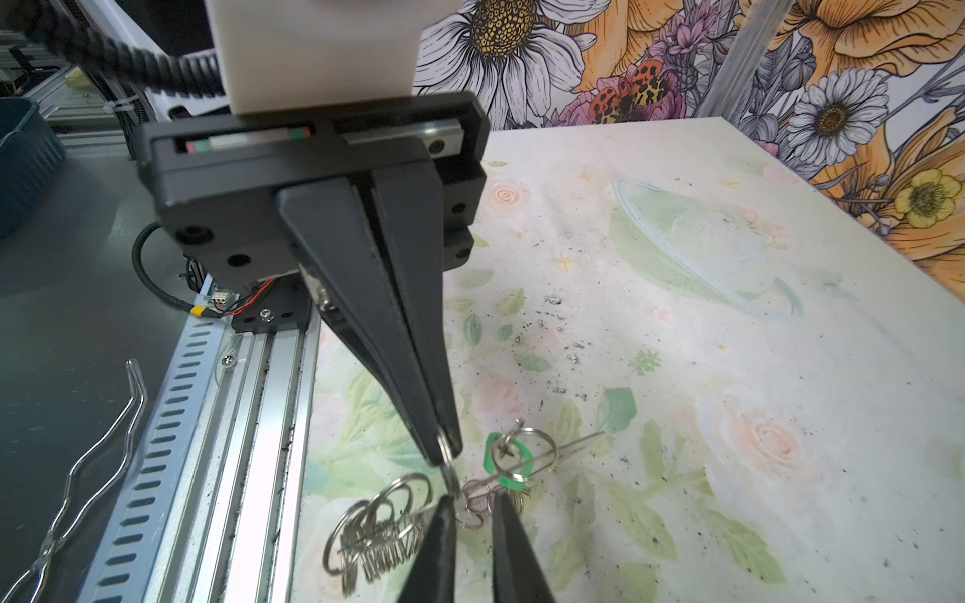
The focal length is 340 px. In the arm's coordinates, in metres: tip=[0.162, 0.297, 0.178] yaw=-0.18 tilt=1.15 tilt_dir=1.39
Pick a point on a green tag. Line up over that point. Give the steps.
Green tag: pixel (507, 461)
Going straight down, the gripper lands at: (470, 567)
Error right in the picture ≈ 0.029 m
Error up in the picture ≈ 0.066 m
Picture right, in the arm's axes = (cos(yaw), sin(yaw)) = (cos(-0.18), sin(-0.18)) = (0.984, -0.179)
Picture up, in the arm's axes = (-sin(yaw), cos(yaw)) = (0.179, 0.984)
Move = error right × picture right + error up × picture up = 0.029 × (0.984, -0.179) + 0.066 × (0.179, 0.984) = (0.040, 0.060) m
New position = tip + move = (0.162, 0.297) + (0.040, 0.060) = (0.202, 0.357) m
Distance to move = √(0.040² + 0.060²) = 0.072 m
Lined up before moving (within 0.02 m)? 0.072 ≥ 0.02, so no
